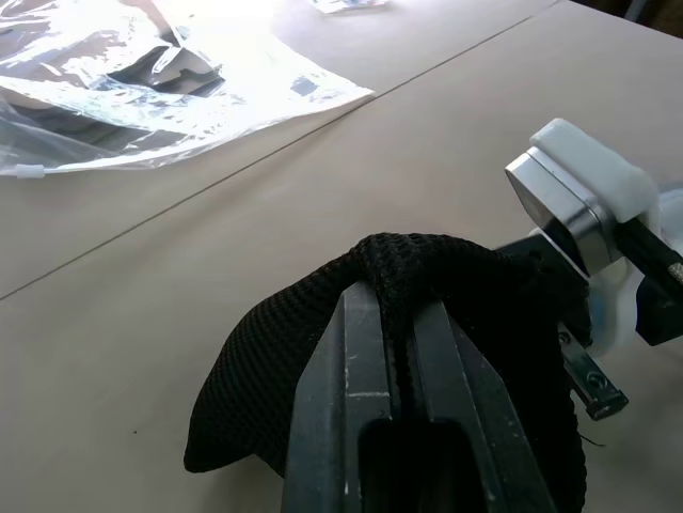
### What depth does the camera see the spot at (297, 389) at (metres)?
The camera sees the spot at (297, 389) at a depth of 0.063 metres.

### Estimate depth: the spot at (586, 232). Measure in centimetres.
In camera coordinates, the spot at (586, 232) has a depth of 12.8 centimetres.

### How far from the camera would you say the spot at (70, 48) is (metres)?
The range from the camera to the spot at (70, 48) is 0.286 metres.

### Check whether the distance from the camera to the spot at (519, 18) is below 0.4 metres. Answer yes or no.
No

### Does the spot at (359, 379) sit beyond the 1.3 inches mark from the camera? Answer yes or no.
Yes

